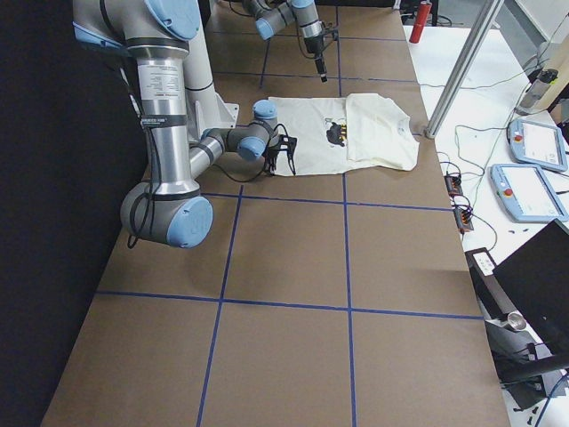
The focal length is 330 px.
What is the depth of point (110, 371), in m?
0.910
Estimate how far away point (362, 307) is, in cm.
100.8
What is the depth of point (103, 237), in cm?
114.3
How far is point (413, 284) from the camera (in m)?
1.051
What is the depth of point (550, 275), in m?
0.824
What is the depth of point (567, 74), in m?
1.562
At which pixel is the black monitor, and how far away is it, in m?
(535, 277), 0.869 m
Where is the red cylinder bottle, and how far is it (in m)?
(424, 12), 1.957 m
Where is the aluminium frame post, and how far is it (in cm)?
(486, 15), 102.3 cm
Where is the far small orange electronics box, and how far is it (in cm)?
(452, 182), 138.2 cm
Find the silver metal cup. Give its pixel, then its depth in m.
(516, 318), 1.069 m
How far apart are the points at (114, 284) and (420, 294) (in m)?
0.971
